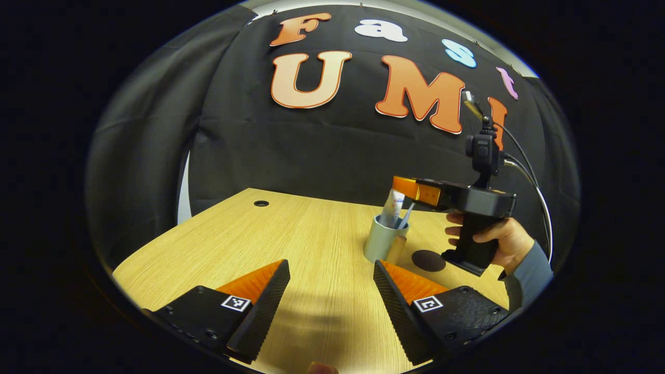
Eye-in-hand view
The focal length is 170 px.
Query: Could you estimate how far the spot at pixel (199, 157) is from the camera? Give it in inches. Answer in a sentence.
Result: The spot at pixel (199, 157) appears at a camera distance of 25.2 inches.
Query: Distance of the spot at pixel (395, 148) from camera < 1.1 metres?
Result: yes
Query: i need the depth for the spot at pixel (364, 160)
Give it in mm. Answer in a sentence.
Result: The z-distance from the camera to the spot at pixel (364, 160) is 644 millimetres.
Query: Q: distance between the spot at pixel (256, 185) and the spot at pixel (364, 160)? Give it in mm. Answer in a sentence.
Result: The spot at pixel (256, 185) and the spot at pixel (364, 160) are 506 millimetres apart.
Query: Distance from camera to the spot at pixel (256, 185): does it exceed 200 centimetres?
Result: no
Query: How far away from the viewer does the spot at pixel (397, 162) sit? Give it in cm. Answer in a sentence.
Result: The spot at pixel (397, 162) is at a depth of 63.3 centimetres.
